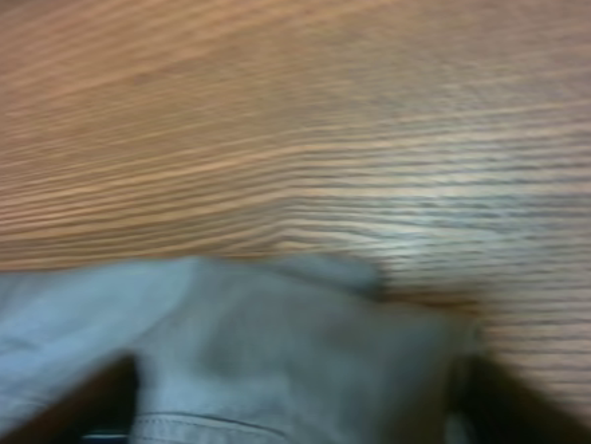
**Question:** How far across, left or right, is the grey cloth near (x=295, y=369) from the jaws? Measure in centimeters. Digits only. Count right as positive.
**Answer:** -0.3

**Question:** What's the camera's distance to the grey cloth near (x=295, y=369)? Measure in centimeters. Digits only.
**Answer:** 17.0

